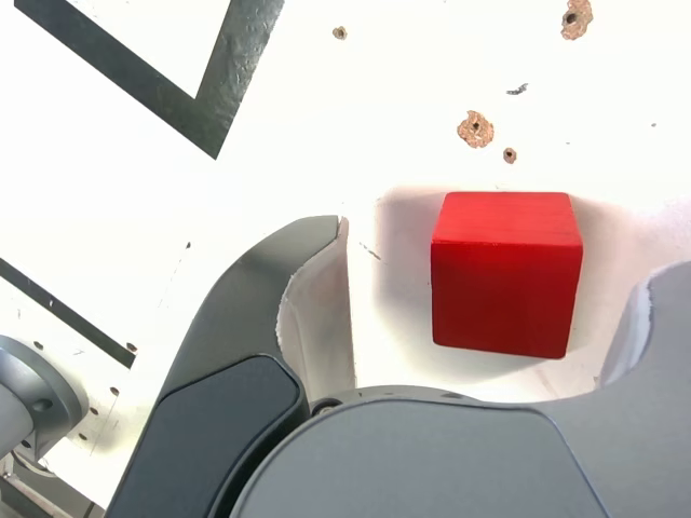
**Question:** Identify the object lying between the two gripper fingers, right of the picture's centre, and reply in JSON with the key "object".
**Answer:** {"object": "red cube"}

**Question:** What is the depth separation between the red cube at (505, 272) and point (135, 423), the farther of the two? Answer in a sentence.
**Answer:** Taking the red cube at (505, 272) as the reference, point (135, 423) is farther away by 218 mm.

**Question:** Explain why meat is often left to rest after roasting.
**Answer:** Resting lets the juices settle back through the meat, so less of them run out when it is carved.

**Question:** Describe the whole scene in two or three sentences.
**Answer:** A grey robot gripper reaches in from the bottom of the view, with its open fingers on either side of a red cube. The cube rests on a bright white surface marked with small holes and chipped spots. Dark strips cross the left side, and part of a grey rounded device shows at the lower left edge.

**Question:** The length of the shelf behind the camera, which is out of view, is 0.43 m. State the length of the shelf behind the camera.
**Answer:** The shelf behind the camera is 0.43 m long.

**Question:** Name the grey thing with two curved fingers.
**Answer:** A robot gripper

